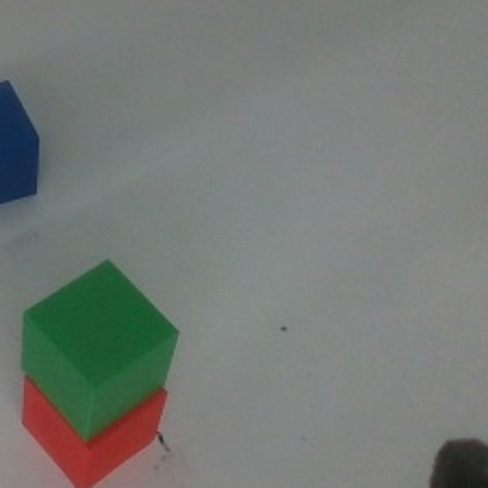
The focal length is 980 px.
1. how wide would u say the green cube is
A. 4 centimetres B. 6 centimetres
B.
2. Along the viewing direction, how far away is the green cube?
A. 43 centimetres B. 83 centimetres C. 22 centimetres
A.
